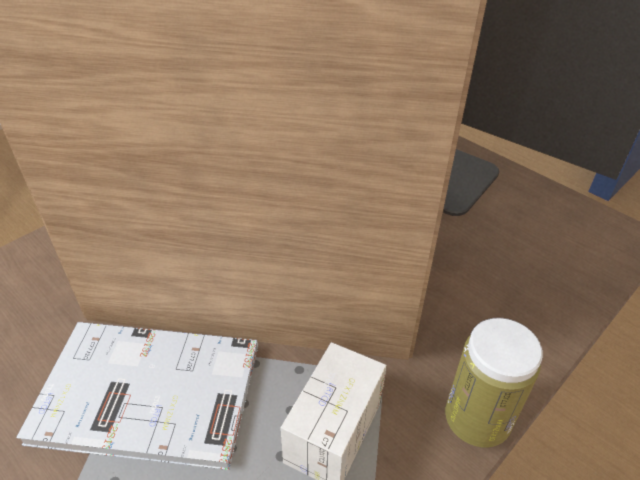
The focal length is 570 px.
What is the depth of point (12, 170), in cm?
254.8
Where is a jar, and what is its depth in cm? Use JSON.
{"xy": [493, 381], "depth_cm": 56.3}
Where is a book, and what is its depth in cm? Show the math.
Pixel: (144, 396)
Edges: (46, 381), (243, 405)
Apparent size = √((243 - 46)² + (405 - 381)²) = 198 px
True size ≈ 24.1 cm
Distance = focal length · true size / apparent size = 570 · 24.1 / 198 = 69.4 cm
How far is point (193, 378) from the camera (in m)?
0.689
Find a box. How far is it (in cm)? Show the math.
Pixel: (333, 414)
Edges: (303, 472), (359, 354)
Apparent size = √((359 - 303)² + (472 - 354)²) = 131 px
True size ≈ 13.8 cm
Distance = focal length · true size / apparent size = 570 · 13.8 / 131 = 60.0 cm
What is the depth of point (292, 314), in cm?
70.4
